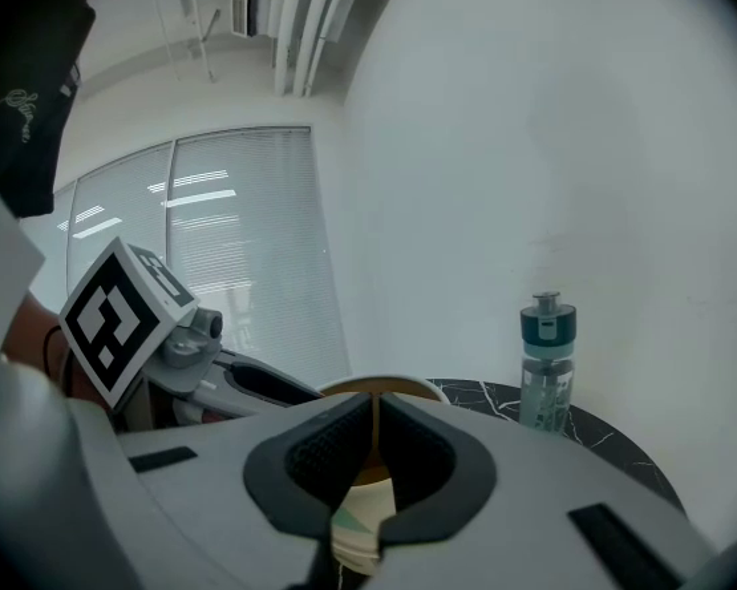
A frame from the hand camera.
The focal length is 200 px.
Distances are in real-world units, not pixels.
1. Compute the norm of the vector from pixel (336, 371) to pixel (416, 338). Don't use digits.
Seventy-one centimetres.
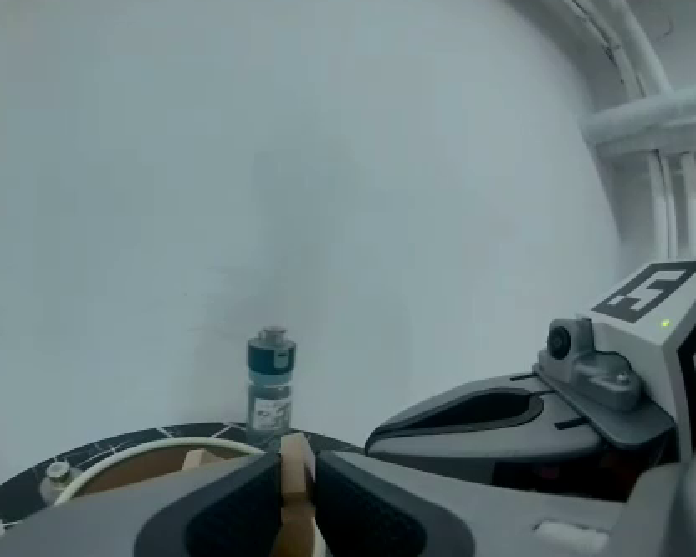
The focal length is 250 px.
2. Compute the norm of the vector from pixel (338, 347) to pixel (415, 169). Don't use digits.
Fifty-four centimetres.
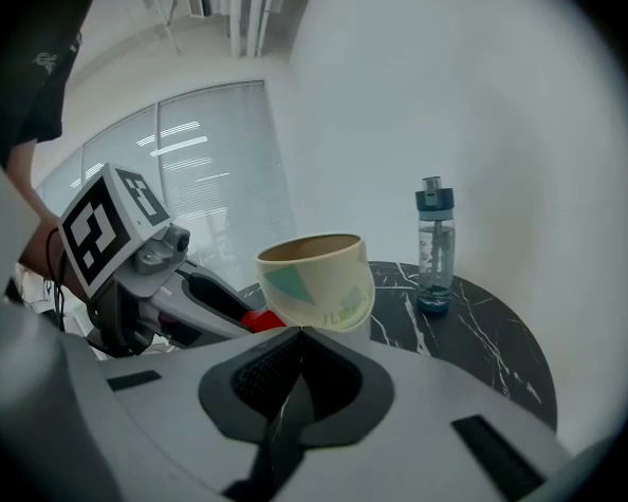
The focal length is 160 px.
3. Compute the norm of the vector from pixel (285, 211) to pixel (326, 352). Don't use digits.
One hundred thirty-nine centimetres.
